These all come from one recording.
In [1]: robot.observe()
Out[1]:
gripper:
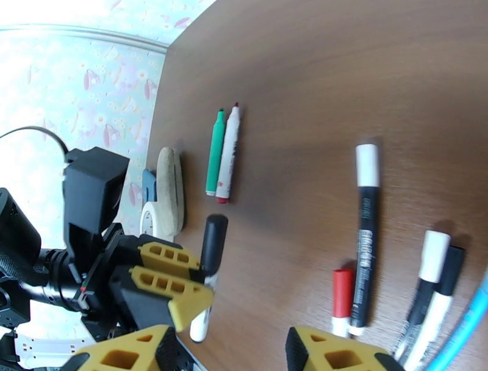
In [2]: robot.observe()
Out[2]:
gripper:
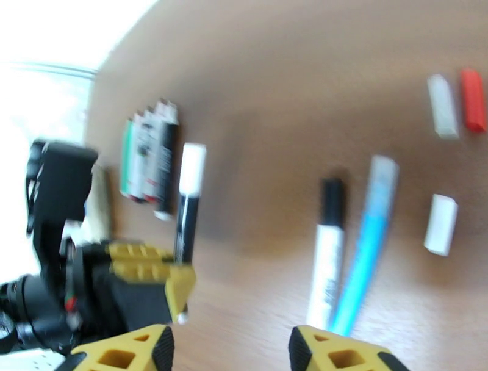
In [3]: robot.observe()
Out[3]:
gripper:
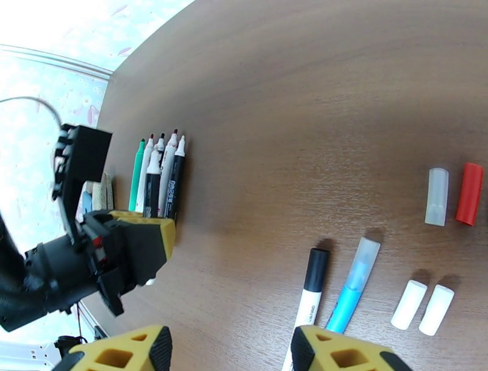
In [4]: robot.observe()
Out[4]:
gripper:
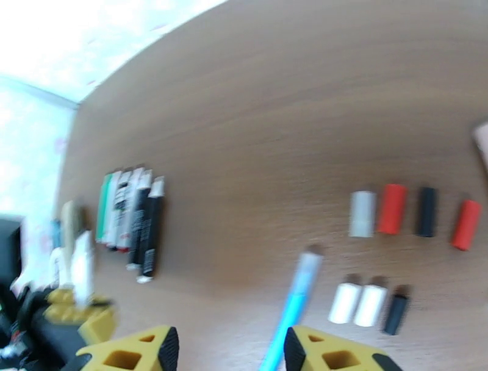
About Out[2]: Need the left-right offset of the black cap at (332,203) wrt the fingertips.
right: 2.3 in
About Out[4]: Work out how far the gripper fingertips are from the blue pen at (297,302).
about 5.0 in
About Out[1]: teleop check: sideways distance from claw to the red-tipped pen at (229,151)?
left: 0.5 in
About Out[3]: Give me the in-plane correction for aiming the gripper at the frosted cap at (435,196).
right: 4.9 in and up: 1.3 in
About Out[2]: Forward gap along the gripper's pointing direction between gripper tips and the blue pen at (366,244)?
about 2.3 in
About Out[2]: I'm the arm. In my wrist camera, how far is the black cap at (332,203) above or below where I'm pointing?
up: 0.5 in
